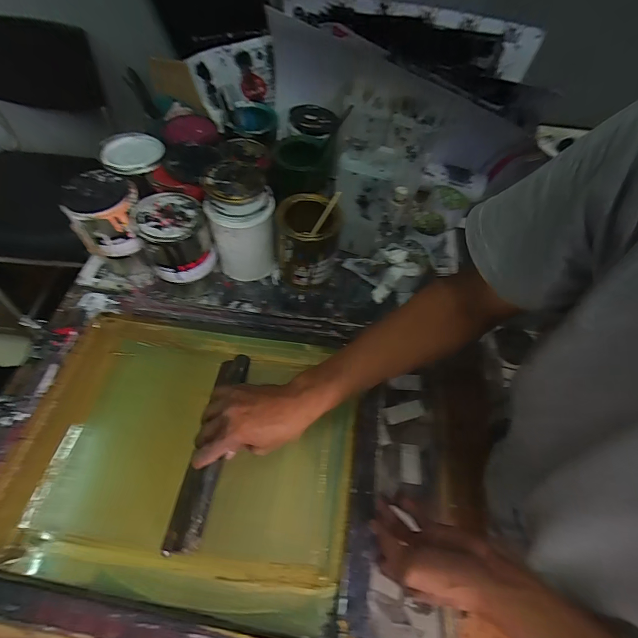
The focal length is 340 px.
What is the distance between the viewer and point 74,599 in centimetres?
36.5

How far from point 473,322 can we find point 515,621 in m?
0.271

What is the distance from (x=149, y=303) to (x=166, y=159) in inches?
10.08

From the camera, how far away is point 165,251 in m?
0.529

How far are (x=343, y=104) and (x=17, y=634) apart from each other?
0.938 meters

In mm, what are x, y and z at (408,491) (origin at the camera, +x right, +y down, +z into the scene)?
(130, 250, 496)

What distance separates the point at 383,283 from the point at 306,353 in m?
0.217

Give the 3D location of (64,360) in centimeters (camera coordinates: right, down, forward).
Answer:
(-39.4, 6.4, 53.2)

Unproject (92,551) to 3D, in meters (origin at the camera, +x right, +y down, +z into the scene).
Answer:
(-0.275, 0.282, 0.416)

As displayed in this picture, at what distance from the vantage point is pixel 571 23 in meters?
0.616

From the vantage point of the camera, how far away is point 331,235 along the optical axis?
1.850 ft

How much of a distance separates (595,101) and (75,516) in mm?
1240

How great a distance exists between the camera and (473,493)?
48.9 cm

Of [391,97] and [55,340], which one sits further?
[391,97]

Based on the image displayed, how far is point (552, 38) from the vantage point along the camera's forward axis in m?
0.614

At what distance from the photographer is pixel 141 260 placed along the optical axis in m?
0.650

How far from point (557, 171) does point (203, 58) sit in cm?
73.8

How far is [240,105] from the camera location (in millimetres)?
702

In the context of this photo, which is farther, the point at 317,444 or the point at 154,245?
the point at 154,245

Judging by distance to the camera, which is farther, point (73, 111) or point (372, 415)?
point (73, 111)

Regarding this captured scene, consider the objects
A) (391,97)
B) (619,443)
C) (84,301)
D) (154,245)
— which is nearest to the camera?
(619,443)

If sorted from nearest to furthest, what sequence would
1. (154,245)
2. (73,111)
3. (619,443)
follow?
1. (619,443)
2. (154,245)
3. (73,111)

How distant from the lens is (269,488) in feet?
1.455
